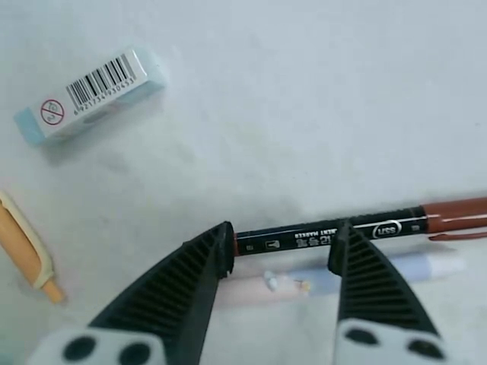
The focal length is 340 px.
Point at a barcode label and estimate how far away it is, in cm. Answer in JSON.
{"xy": [116, 75], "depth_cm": 13.1}
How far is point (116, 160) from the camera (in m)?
0.15
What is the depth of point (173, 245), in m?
0.16
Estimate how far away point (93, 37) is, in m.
0.15
